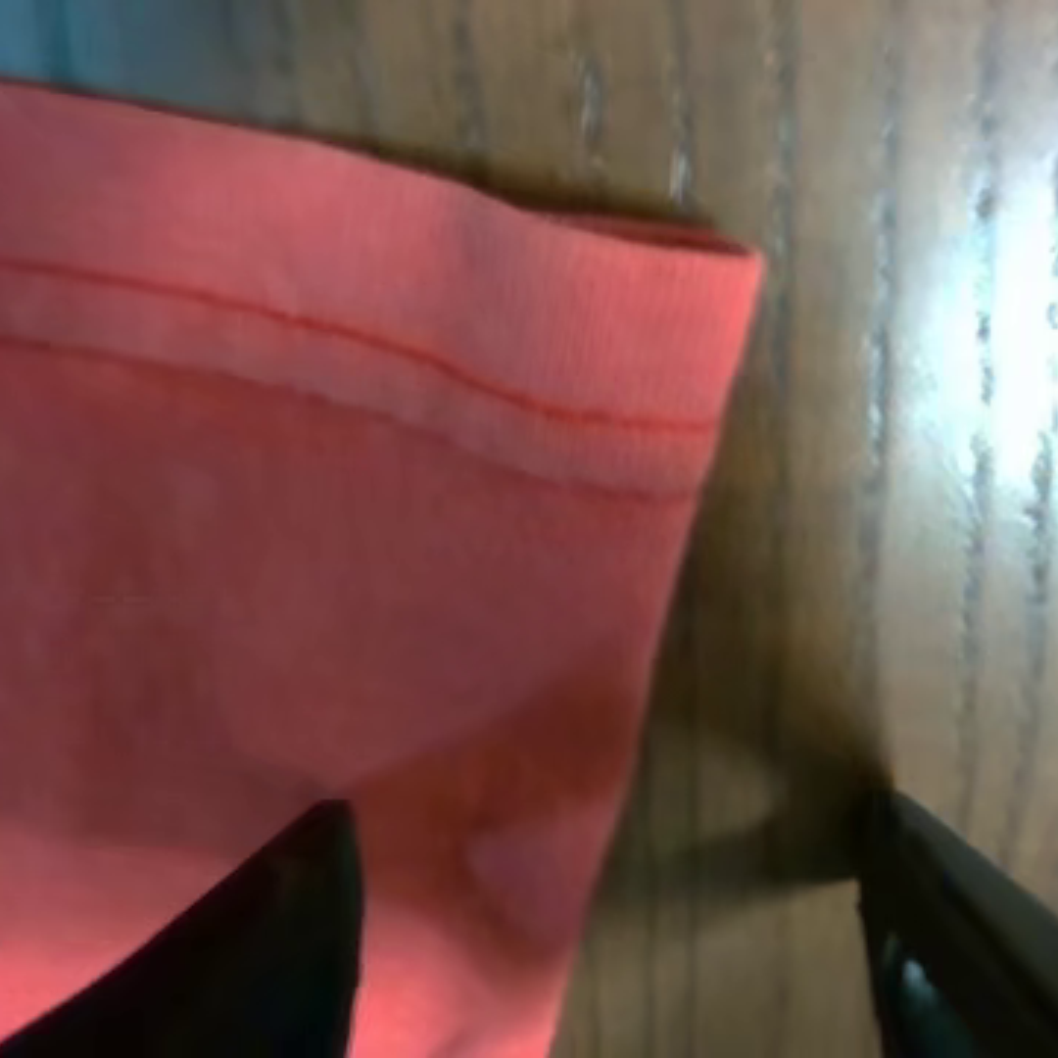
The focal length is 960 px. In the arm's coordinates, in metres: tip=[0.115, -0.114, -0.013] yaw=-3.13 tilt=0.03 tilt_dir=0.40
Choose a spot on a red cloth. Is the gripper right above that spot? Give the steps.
Red cloth: pixel (192, 427)
Spot straight below the gripper: (604, 852)
Error right in the image: about -0.034 m
Error up in the image: about 0.045 m
Image right, in the arm's axes = (cos(yaw), sin(yaw)) = (cos(-3.13), sin(-3.13)) = (-1.000, -0.012)
Image up, in the arm's axes = (-sin(yaw), cos(yaw)) = (0.012, -1.000)
Move = error right * image right + error up * image up = -0.034 * (-1.000, -0.012) + 0.045 * (0.012, -1.000) = (0.035, -0.045) m
Goal = tip + move = (0.115, -0.114) + (0.035, -0.045) = (0.150, -0.159) m
Length of the move = sqrt(0.035^2 + (-0.045)^2) = 0.057 m
Lined up (within 0.02 m)? 0.057 >= 0.02, so no
